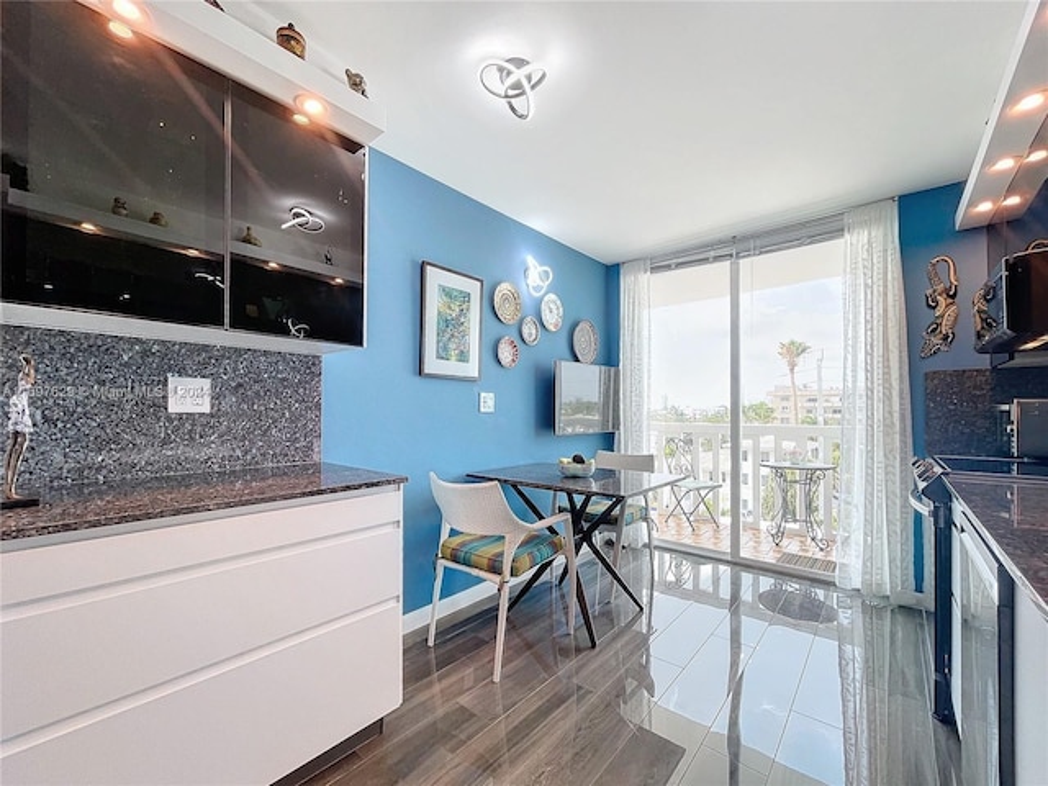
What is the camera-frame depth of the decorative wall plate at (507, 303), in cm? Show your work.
Opposite edges: (507, 281), (507, 325)
Actual size across the view ≈ 29.7 cm
Size in the image = 325 − 281 = 44 px
Focal length ≈ 440 px
Depth = focal length × actual size / size in the image = 440 × 29.7 / 44 = 297.0 cm
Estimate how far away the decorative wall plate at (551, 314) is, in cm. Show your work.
Opposite edges: (550, 292), (553, 332)
Actual size across the view ≈ 31.3 cm
Size in the image = √((553 − 550)² + (332 − 292)²) = 40 px
Depth = focal length × actual size / size in the image = 440 × 31.3 / 40 = 344.3 cm
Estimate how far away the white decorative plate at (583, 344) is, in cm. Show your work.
Opposite edges: (583, 319), (586, 364)
Actual size across the view ≈ 38.2 cm
Size in the image = √((586 − 583)² + (364 − 319)²) = 45 px
Depth = focal length × actual size / size in the image = 440 × 38.2 / 45 = 373.5 cm
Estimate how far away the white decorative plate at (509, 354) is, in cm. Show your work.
Opposite edges: (507, 335), (507, 368)
Actual size across the view ≈ 22.4 cm
Size in the image = 368 − 335 = 33 px
Depth = focal length × actual size / size in the image = 440 × 22.4 / 33 = 298.7 cm
